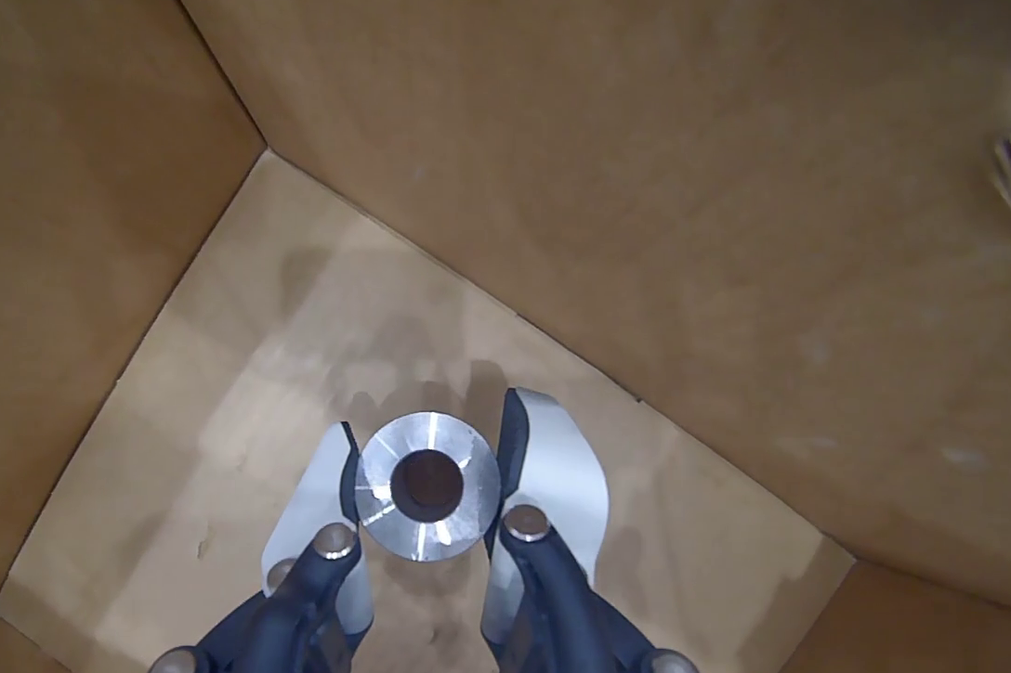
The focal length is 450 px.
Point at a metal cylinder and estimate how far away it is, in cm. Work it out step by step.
Location: (429, 486)
Edges: (428, 412), (428, 561)
Size in pixels = 561 − 412 = 149 px
Actual size ≈ 3.5 cm
Distance = focal length × actual size ÷ size in pixels = 450 × 3.5 ÷ 149 = 10.6 cm
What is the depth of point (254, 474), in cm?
17.4
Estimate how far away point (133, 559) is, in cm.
17.6
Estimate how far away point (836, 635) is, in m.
0.17
